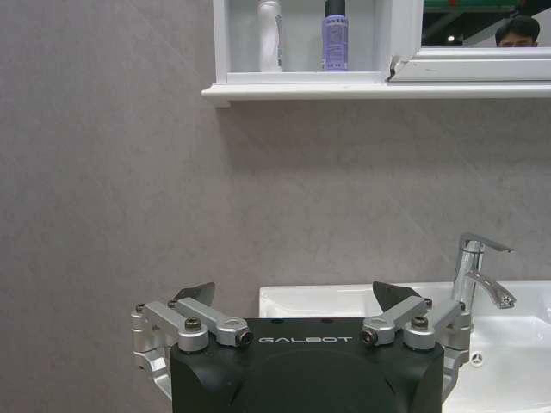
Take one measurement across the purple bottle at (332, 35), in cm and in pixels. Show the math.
Actual span ≈ 4.3 cm
Edges: (322, 35), (348, 35)
Span in pixels = 348 − 322 = 26 px
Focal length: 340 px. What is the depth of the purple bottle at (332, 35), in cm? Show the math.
Distance = focal length × actual span / span in pixels = 340 × 4.3 / 26 = 56.2 cm
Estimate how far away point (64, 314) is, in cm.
73.1
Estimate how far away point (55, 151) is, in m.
0.668
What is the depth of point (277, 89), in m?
0.529
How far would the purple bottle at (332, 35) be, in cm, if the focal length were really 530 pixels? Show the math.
Distance = focal length × actual span / span in pixels = 530 × 4.3 / 26 = 87.7 cm
